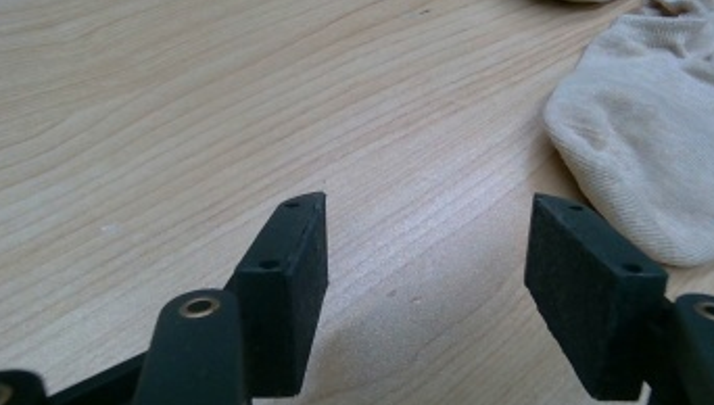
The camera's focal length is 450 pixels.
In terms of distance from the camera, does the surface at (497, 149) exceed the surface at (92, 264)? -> Yes
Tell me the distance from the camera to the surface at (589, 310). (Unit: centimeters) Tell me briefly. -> I'd estimate 7.3 centimeters.
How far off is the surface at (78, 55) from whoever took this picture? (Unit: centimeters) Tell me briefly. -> The surface at (78, 55) sits about 19.2 centimeters away.
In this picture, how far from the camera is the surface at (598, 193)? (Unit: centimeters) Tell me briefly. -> Roughly 14.1 centimeters from the viewpoint.
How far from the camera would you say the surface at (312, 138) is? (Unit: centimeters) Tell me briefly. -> Depth: 16.3 centimeters.
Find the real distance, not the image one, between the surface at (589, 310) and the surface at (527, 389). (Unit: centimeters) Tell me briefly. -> Best guess: 4.9 centimeters.
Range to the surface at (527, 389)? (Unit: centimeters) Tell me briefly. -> Around 11.2 centimeters.
